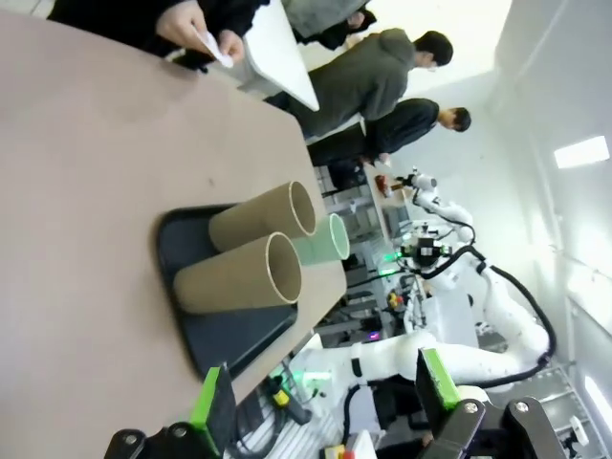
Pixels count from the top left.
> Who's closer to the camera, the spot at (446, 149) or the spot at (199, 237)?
The spot at (199, 237)
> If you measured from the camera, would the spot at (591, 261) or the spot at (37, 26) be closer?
The spot at (37, 26)
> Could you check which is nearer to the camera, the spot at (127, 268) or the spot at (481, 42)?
The spot at (127, 268)
